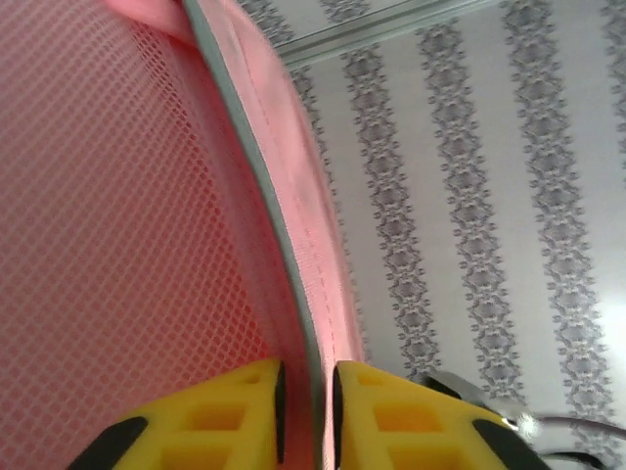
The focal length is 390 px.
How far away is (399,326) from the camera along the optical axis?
74.2 cm

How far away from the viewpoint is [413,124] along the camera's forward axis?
2.256ft

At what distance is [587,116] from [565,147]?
0.181ft

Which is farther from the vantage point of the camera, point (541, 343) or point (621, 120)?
point (541, 343)

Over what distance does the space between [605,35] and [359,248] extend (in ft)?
1.686

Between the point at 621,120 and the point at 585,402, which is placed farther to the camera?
the point at 585,402

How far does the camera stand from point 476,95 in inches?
25.67

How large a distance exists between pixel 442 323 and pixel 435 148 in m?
0.323

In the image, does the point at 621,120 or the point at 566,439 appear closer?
the point at 621,120

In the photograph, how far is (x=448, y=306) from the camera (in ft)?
2.340

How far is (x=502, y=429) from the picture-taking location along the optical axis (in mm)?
62

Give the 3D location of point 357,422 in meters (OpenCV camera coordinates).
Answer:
(0.008, 0.031, 0.064)

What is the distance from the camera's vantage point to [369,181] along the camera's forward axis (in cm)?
72.2

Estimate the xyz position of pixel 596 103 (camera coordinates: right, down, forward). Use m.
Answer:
(0.461, -0.215, 0.605)

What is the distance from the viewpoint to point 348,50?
0.699m

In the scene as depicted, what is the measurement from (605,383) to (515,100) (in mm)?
511

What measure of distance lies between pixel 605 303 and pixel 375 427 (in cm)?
76.6

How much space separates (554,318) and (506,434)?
0.736m

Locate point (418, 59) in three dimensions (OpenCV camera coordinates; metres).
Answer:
(0.196, -0.313, 0.670)

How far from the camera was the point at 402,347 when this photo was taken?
74.6cm

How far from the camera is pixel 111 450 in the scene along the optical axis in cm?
5.5
